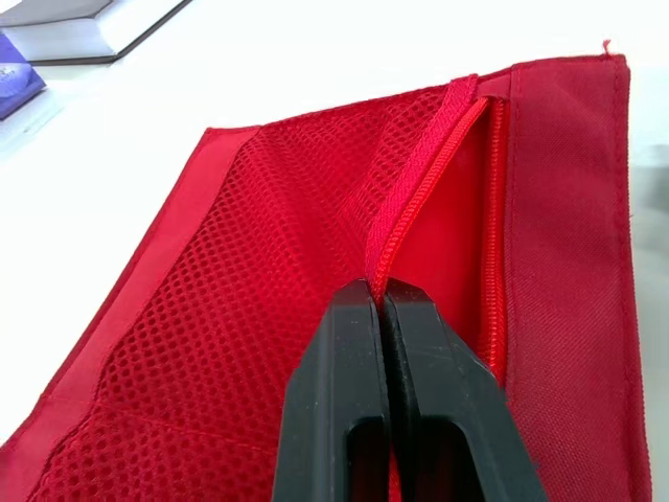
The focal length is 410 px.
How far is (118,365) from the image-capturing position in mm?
123

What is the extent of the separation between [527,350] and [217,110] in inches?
8.65

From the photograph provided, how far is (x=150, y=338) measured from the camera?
0.127 m

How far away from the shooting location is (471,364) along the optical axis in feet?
0.210

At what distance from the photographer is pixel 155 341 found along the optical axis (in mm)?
127

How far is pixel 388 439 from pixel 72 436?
10.1 centimetres

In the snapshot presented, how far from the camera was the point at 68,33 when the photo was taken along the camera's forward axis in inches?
13.46

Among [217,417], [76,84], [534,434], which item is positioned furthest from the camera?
[76,84]

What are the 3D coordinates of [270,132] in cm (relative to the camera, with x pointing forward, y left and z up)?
(17.5, 2.9, 5.2)

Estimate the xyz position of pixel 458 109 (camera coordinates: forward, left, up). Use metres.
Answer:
(0.124, -0.037, 0.044)

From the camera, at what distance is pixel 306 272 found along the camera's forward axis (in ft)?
0.431

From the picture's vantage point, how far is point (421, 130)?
135 millimetres

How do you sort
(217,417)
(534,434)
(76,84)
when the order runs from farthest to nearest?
(76,84) → (217,417) → (534,434)

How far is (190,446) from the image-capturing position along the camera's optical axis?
10.8 cm

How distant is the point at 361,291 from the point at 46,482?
99 mm

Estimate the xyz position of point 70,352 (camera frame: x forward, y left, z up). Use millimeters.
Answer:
(139, 91, -33)

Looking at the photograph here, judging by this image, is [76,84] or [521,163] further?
[76,84]

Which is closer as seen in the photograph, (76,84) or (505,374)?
(505,374)

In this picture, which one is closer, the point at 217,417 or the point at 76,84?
the point at 217,417

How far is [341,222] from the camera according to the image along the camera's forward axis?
5.41 inches

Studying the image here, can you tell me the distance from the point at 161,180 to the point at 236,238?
89mm
